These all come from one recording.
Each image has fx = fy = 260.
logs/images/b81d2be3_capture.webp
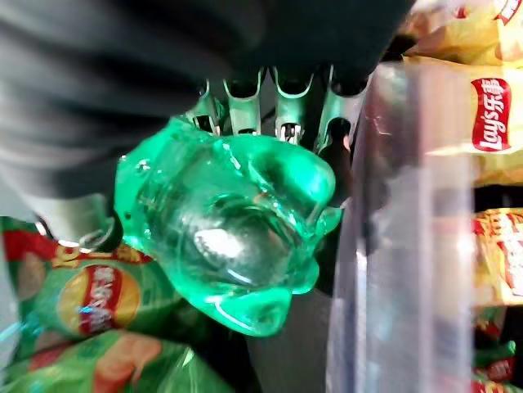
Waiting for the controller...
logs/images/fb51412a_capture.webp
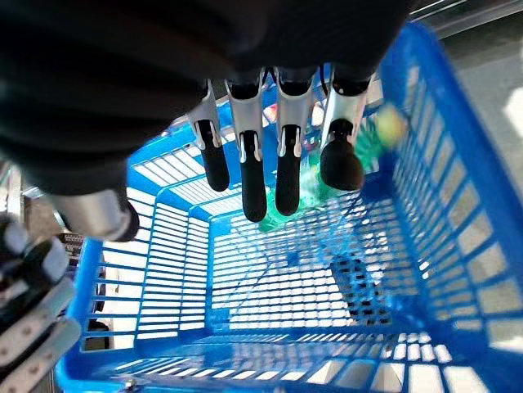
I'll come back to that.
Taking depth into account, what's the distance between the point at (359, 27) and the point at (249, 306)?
41.7 cm.
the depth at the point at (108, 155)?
6.6 cm.
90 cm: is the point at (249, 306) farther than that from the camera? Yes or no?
No.
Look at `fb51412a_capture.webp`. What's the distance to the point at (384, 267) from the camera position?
34.4 cm.
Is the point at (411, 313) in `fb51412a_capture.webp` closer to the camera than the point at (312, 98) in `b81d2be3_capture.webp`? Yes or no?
No.
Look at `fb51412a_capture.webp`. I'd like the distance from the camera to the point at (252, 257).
44.9 cm.
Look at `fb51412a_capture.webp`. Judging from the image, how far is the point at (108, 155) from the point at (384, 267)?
36.3 cm.
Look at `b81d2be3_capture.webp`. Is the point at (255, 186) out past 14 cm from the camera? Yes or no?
No.
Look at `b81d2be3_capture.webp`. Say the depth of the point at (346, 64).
8.0 cm.
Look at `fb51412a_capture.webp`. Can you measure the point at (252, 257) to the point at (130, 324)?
20.6 cm.
